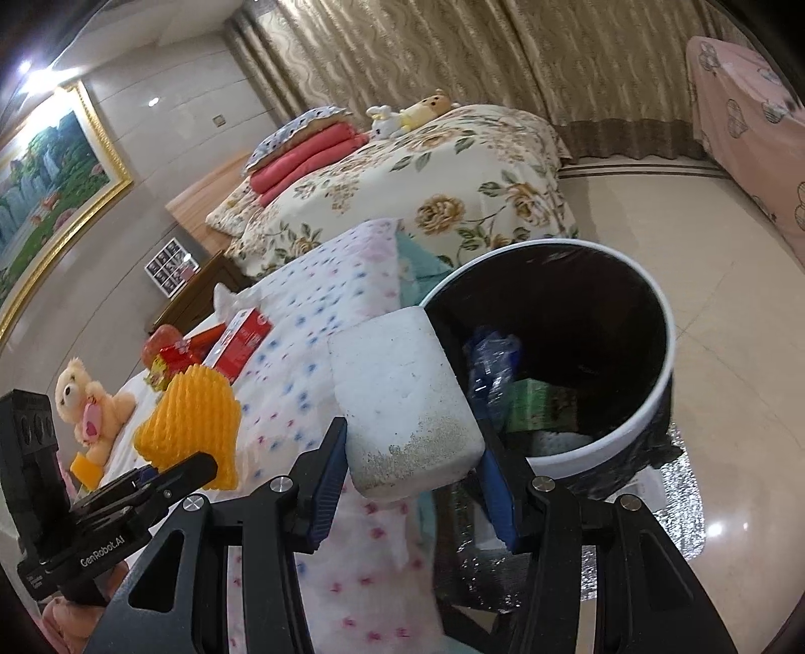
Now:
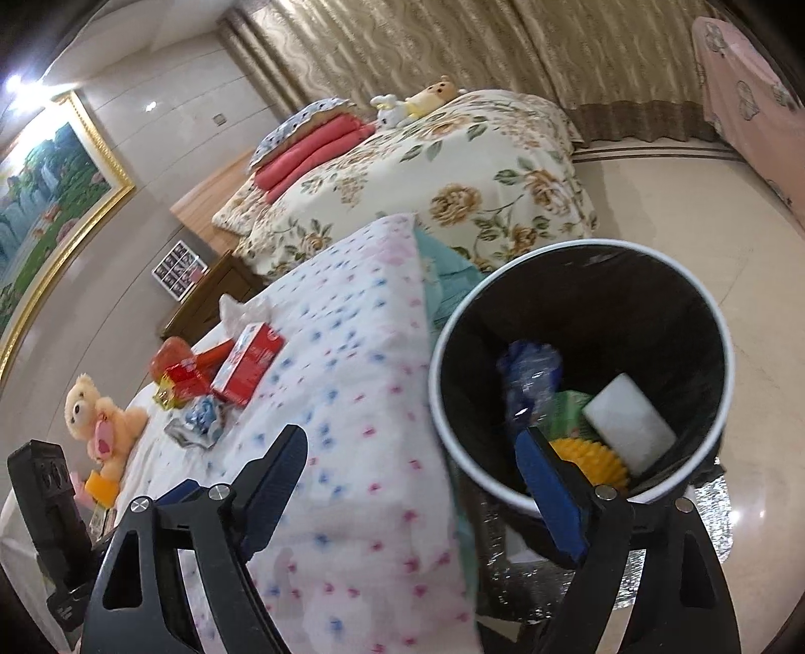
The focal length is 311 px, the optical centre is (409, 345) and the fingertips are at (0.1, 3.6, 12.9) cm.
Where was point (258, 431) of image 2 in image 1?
[243, 402]
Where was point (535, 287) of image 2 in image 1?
[500, 282]
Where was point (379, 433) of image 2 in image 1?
[350, 399]
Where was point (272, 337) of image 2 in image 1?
[261, 322]
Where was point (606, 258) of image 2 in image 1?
[563, 255]
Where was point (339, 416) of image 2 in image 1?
[316, 385]
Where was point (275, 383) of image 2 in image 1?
[262, 362]
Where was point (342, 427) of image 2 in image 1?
[318, 394]
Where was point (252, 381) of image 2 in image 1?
[240, 361]
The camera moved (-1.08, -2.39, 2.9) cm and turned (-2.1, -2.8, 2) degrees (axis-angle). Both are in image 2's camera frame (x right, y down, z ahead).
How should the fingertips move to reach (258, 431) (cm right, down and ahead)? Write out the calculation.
In image 1: (243, 402)
Lens distortion: large, but it mostly cancels out here
Corrected for the turn = (243, 402) rotated by (2.1, 2.8, -2) degrees = (265, 394)
Shift in y = 394 - 431 = -37 px
Pixels from centre = 394 - 345 = 49 px
Depth = (focal length * move down - pixels from centre * move ahead) / shift = (311 * (-2.39) - 49 * 2.9) / (-37) = (-743.29 - 142.1) / (-37) = -885.39 / (-37) = 23.9 cm
Right of the camera: about -13.1 cm
Down from the camera: about 7.4 cm
From the fingertips = (right, down, depth) - fingertips = (-13.1, 7.4, 23.9) - (0.1, 3.6, 12.9) = (-13.2, 3.8, 11.0) cm
Between the fingers? no
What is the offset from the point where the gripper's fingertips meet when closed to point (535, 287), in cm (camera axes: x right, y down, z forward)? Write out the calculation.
In image 1: (500, 282)
Lens distortion: too large to triangulate
Estimated depth: about 24.5 cm
Right of the camera: about 10.7 cm
Down from the camera: about -4.9 cm
From the fingertips = (right, down, depth) - fingertips = (10.7, -4.9, 24.5) - (0.1, 3.6, 12.9) = (10.6, -8.5, 11.6) cm
Between the fingers? no
